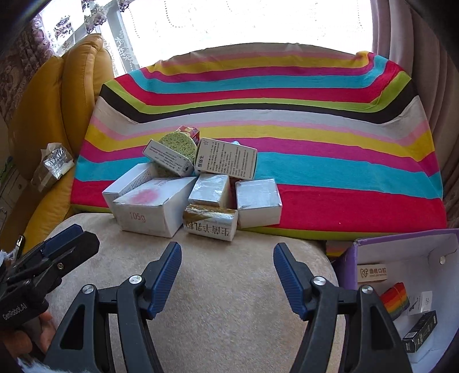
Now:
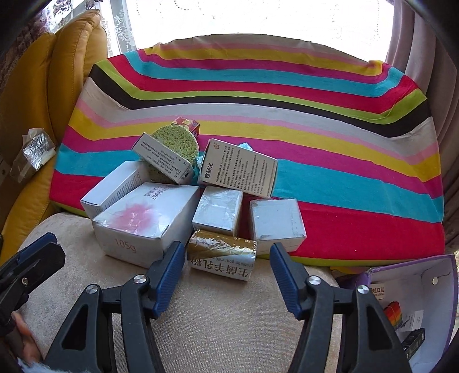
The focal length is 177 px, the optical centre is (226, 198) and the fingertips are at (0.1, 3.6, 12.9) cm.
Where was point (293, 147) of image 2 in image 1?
[281, 141]
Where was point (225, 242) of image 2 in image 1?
[212, 210]
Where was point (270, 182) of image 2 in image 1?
[251, 167]
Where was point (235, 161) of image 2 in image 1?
[221, 153]
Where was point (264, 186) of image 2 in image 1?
[246, 170]
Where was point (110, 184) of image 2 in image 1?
[125, 179]
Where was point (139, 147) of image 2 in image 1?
[148, 150]
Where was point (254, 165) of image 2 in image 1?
[237, 154]
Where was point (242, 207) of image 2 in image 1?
[229, 188]
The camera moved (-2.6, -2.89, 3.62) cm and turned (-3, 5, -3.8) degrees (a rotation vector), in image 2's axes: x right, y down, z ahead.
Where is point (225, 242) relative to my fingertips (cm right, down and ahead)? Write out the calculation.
In image 1: (212, 210)
Lens distortion: small
Without the rotation = (212, 210) rotated by (3, -5, 3.8) degrees = (196, 199)
Shift in y = 199 - 242 = -43 px
Pixels from centre = 199 - 198 = 1 px
Depth = (focal length * move down - pixels from centre * move ahead) / shift = (177 * (-2.89) - 1 * 3.62) / (-43) = (-511.53 - 3.62) / (-43) = -515.15 / (-43) = 12.0 cm
Right of the camera = (x - centre x) * depth / focal length = (225 - 226) * 12.0 / 177 = -0.1 cm
Down from the camera = (y - centre y) * depth / focal length = (242 - 198) * 12.0 / 177 = 3.0 cm
Offset = (right, down, depth) - fingertips = (-0.1, 3.0, 12.0) - (0.1, 3.6, 12.9) = (-0.2, -0.6, -0.9) cm
If I closed now, would that point be between the fingertips? yes
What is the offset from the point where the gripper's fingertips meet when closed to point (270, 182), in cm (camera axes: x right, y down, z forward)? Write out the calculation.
In image 1: (251, 167)
Lens distortion: small
Without the rotation = (251, 167) rotated by (3, -5, 3.8) degrees = (238, 159)
Shift in x = 238 - 270 = -32 px
Pixels from centre = 238 - 226 = 12 px
Depth = (focal length * move right - pixels from centre * move ahead) / shift = (177 * (-2.6) - 12 * 3.62) / (-32) = (-460.2 - 43.44) / (-32) = -503.64 / (-32) = 15.7 cm
Right of the camera = (x - centre x) * depth / focal length = (270 - 226) * 15.7 / 177 = 3.9 cm
Down from the camera = (y - centre y) * depth / focal length = (182 - 198) * 15.7 / 177 = -1.4 cm
Offset = (right, down, depth) - fingertips = (3.9, -1.4, 15.7) - (0.1, 3.6, 12.9) = (3.8, -5.0, 2.8) cm
If I closed now, would that point be between the fingertips? no
